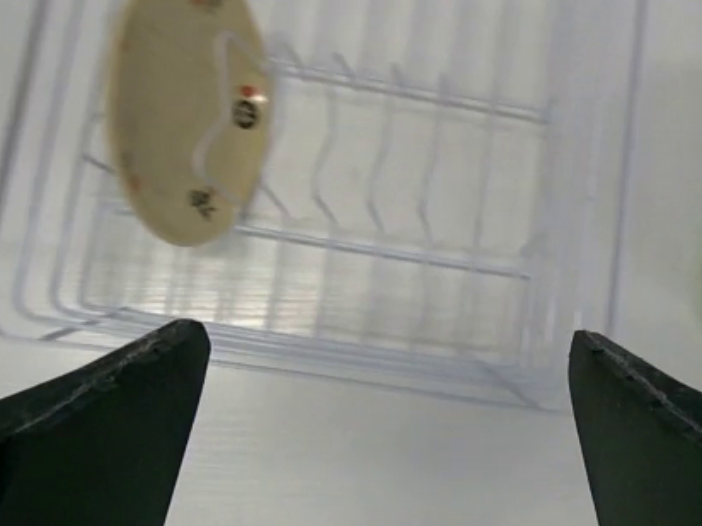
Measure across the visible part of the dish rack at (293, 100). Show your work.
Actual span ≈ 40.5 cm
Endpoints: (22, 73), (625, 134)
Span in pixels = √((625 − 22)² + (134 − 73)²) = 606 px
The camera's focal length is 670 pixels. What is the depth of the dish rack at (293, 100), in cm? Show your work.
Depth = focal length × actual span / span in pixels = 670 × 40.5 / 606 = 44.8 cm
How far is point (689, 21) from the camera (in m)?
0.485
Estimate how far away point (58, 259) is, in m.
0.414
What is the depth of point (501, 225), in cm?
45.0
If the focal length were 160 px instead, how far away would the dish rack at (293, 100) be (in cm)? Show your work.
Depth = focal length × actual span / span in pixels = 160 × 40.5 / 606 = 10.7 cm
